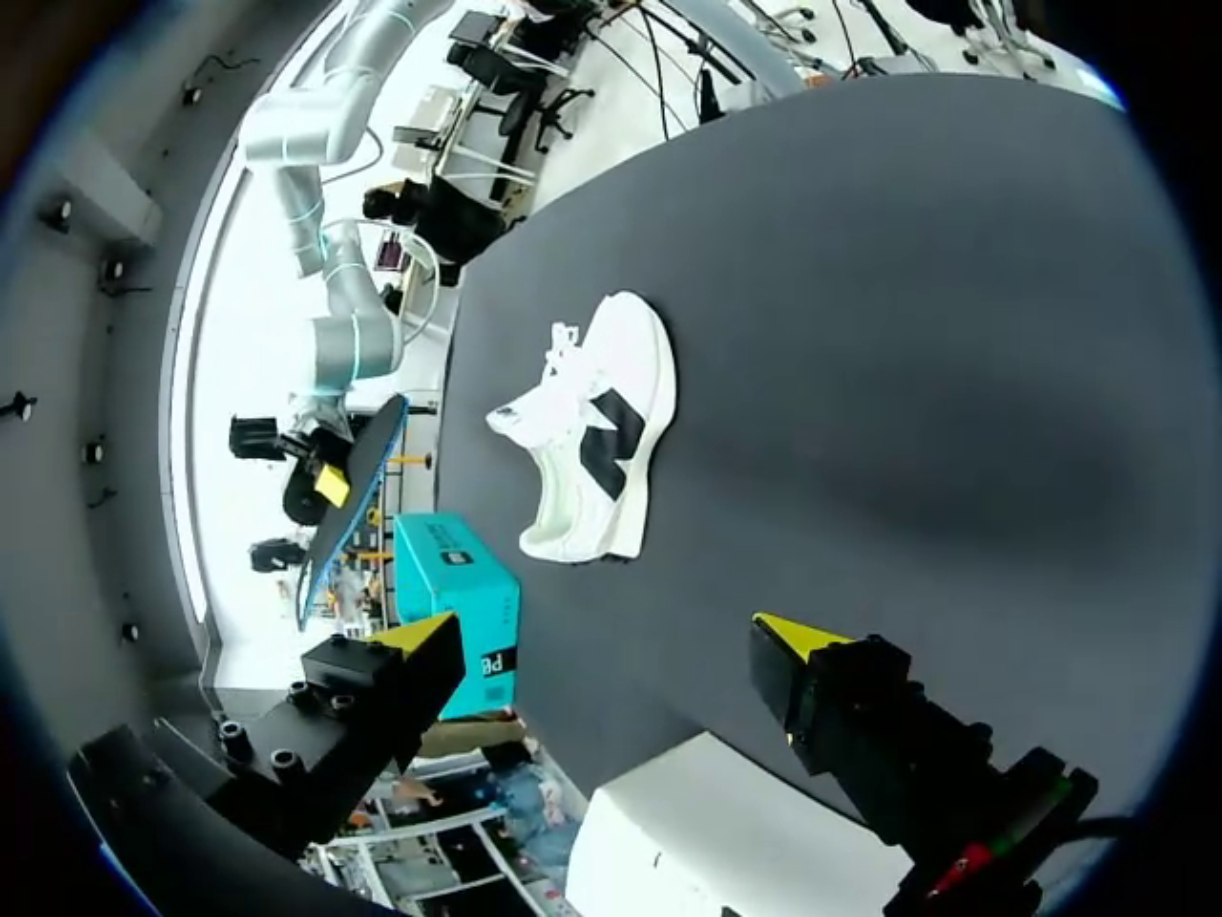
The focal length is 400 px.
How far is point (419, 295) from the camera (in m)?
2.597
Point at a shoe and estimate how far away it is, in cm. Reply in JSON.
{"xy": [596, 415], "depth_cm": 38.2}
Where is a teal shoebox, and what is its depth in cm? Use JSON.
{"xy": [447, 572], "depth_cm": 63.9}
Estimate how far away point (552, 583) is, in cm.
57.6
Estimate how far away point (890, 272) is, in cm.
22.2
